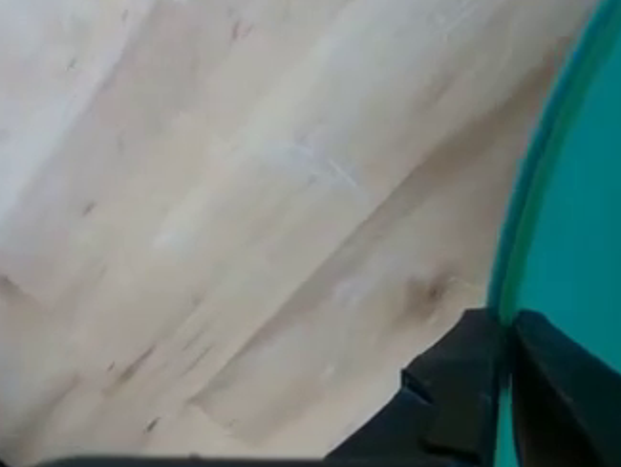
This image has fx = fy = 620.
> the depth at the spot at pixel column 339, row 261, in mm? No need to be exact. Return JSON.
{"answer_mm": 186}
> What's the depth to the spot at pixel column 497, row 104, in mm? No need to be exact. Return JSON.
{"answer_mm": 162}
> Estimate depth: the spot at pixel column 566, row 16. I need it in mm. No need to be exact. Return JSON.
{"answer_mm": 151}
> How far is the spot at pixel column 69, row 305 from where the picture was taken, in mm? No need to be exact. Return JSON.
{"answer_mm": 211}
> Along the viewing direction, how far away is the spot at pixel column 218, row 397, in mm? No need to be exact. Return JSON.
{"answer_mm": 210}
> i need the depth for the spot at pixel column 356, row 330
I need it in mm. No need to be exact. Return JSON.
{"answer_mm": 192}
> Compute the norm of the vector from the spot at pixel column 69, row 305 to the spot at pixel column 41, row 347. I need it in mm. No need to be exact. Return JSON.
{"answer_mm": 20}
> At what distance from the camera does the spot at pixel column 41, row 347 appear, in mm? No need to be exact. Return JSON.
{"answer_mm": 218}
